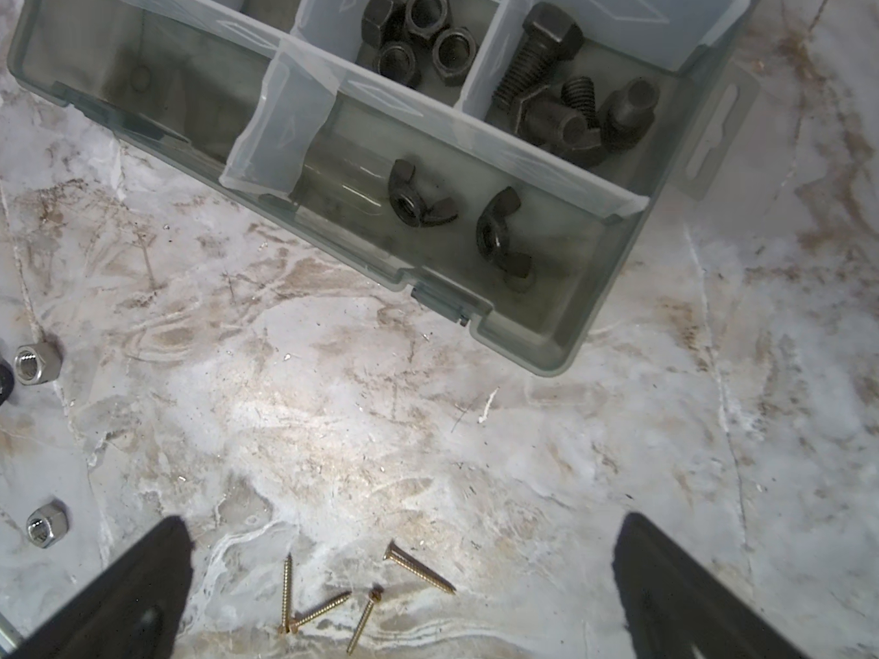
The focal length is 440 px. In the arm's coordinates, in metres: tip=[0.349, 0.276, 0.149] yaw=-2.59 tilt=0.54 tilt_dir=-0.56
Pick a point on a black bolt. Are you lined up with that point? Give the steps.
Black bolt: pixel (553, 39)
Where the gripper would land: (467, 398)
Offset right in the picture: about 0.041 m
Offset up in the picture: about 0.146 m
Picture right, in the arm's axes = (cos(yaw), sin(yaw)) = (cos(-2.59), sin(-2.59)) = (-0.852, -0.524)
Picture up, in the arm's axes = (-sin(yaw), cos(yaw)) = (0.524, -0.852)
Move = offset right * picture right + offset up * picture up = 0.041 * (-0.852, -0.524) + 0.146 * (0.524, -0.852) = (0.042, -0.146) m
Goal = tip + move = (0.349, 0.276) + (0.042, -0.146) = (0.391, 0.130) m
Length of the move = sqrt(0.042^2 + (-0.146)^2) = 0.152 m
Lined up (within 0.02 m)? 0.152 >= 0.02, so no
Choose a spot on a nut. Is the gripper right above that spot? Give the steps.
Nut: pixel (39, 361)
Where the gripper would land: (467, 398)
Offset right in the picture: about -0.261 m
Offset up in the picture: about 0.011 m
Picture right, in the arm's axes = (cos(yaw), sin(yaw)) = (cos(-2.59), sin(-2.59)) = (-0.852, -0.524)
Picture up, in the arm's axes = (-sin(yaw), cos(yaw)) = (0.524, -0.852)
Move = offset right * picture right + offset up * picture up = -0.261 * (-0.852, -0.524) + 0.011 * (0.524, -0.852) = (0.228, 0.127) m
Goal = tip + move = (0.349, 0.276) + (0.228, 0.127) = (0.577, 0.403) m
Length of the move = sqrt(0.228^2 + 0.127^2) = 0.261 m
Lined up (within 0.02 m)? 0.261 >= 0.02, so no
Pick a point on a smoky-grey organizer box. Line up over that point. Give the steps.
Smoky-grey organizer box: pixel (229, 91)
Where the gripper would land: (467, 398)
Offset right in the picture: about -0.129 m
Offset up in the picture: about 0.155 m
Picture right, in the arm's axes = (cos(yaw), sin(yaw)) = (cos(-2.59), sin(-2.59)) = (-0.852, -0.524)
Picture up, in the arm's axes = (-sin(yaw), cos(yaw)) = (0.524, -0.852)
Move = offset right * picture right + offset up * picture up = -0.129 * (-0.852, -0.524) + 0.155 * (0.524, -0.852) = (0.191, -0.064) m
Goal = tip + move = (0.349, 0.276) + (0.191, -0.064) = (0.540, 0.212) m
Length of the move = sqrt(0.191^2 + (-0.064)^2) = 0.201 m
Already lined up (within 0.02 m)? 0.201 >= 0.02, so no
